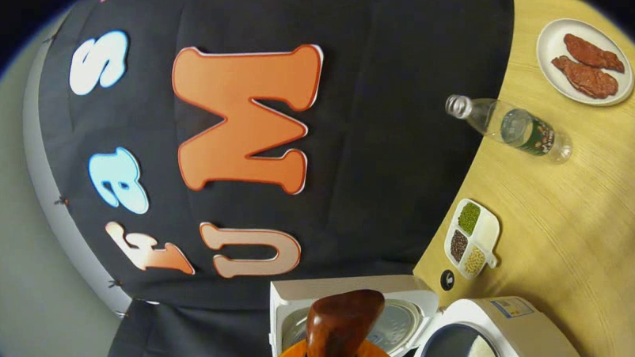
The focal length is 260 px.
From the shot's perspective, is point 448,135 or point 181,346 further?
point 181,346

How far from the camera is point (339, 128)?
1.639ft

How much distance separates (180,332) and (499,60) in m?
1.407

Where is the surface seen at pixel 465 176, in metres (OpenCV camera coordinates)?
(0.364, -0.019, 0.555)

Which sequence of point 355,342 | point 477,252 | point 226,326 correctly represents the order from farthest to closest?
point 226,326, point 477,252, point 355,342

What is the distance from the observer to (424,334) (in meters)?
0.285

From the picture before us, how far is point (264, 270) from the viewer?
73.0cm

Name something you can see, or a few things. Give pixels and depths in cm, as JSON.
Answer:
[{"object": "spoon", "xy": [341, 329], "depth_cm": 7.7}]

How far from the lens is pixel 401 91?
454 mm

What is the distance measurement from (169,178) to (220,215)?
0.572 feet

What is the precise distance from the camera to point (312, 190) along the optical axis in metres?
0.578

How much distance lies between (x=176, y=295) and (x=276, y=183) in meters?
0.737

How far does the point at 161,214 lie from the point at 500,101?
78.7 cm

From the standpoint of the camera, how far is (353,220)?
24.68 inches

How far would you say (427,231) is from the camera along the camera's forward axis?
2.129 ft

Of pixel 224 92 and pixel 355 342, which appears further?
pixel 224 92

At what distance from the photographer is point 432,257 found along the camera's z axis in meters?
0.647

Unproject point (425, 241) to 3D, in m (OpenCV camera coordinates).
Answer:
(0.316, 0.197, 0.667)
